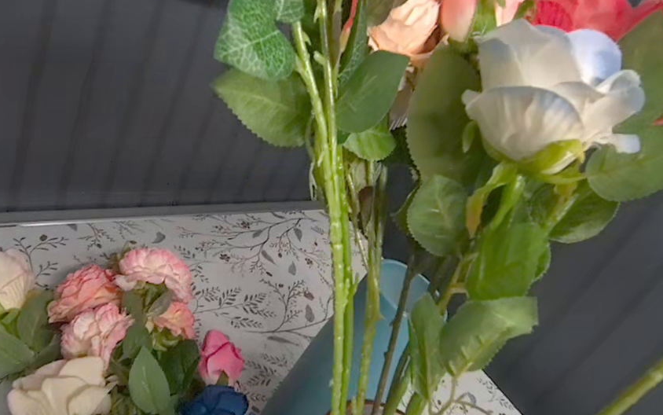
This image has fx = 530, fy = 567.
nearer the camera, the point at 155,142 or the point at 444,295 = the point at 444,295
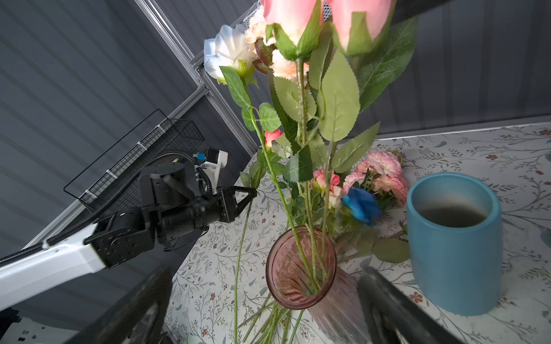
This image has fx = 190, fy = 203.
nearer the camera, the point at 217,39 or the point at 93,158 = the point at 217,39
